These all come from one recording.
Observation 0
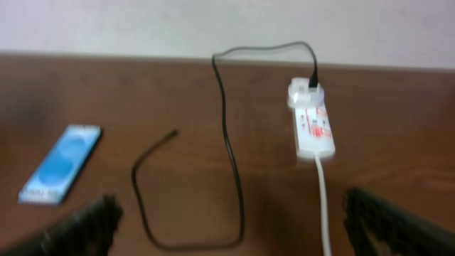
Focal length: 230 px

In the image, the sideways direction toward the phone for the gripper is left.
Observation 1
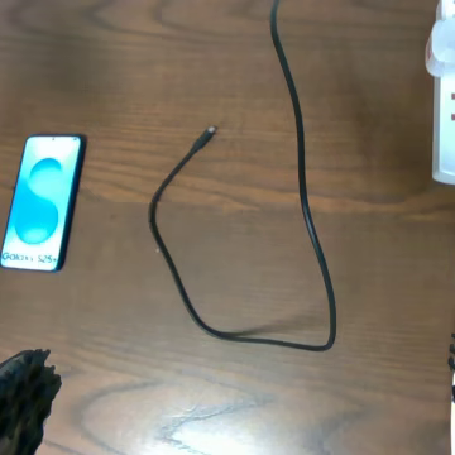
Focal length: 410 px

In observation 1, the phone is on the left.
